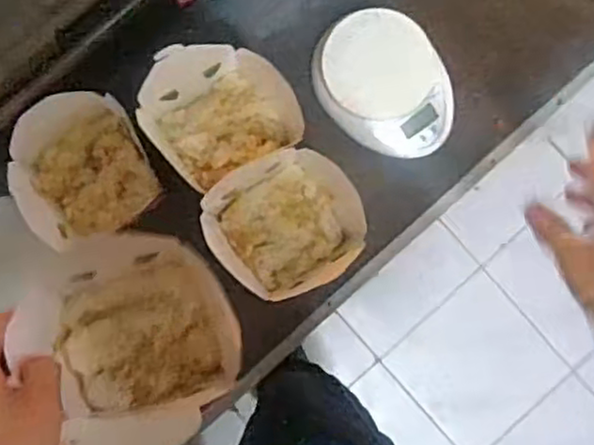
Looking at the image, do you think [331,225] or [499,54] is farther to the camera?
[499,54]

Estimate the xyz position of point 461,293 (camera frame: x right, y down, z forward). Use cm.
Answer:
(34.7, 14.9, 145.6)

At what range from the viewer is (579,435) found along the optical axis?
1388 mm

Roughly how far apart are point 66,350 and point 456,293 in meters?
1.089

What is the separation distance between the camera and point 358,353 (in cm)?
147.9

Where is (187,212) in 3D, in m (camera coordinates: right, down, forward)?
(-0.094, -0.008, 0.593)

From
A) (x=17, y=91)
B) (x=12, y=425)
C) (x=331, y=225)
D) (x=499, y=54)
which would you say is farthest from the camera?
(x=499, y=54)

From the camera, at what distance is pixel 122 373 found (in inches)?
19.55

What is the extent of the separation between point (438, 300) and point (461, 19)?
0.787 metres

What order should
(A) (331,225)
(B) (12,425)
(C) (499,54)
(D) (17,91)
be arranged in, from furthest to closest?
(C) (499,54) > (A) (331,225) > (D) (17,91) > (B) (12,425)

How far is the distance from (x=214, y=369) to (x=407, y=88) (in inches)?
13.52

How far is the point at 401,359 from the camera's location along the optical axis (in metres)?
1.479

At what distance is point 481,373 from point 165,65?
3.509ft

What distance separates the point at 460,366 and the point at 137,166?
1.025 metres

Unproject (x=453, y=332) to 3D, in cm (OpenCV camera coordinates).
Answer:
(33.1, 23.4, 146.4)

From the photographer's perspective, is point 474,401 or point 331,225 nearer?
point 331,225

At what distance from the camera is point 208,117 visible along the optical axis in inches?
25.90

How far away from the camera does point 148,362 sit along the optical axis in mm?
503

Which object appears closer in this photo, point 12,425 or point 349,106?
point 12,425

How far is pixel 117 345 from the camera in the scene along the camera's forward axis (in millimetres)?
502

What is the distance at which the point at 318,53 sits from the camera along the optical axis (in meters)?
0.674

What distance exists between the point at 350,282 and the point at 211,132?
19.8 cm

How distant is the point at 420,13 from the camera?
812 mm
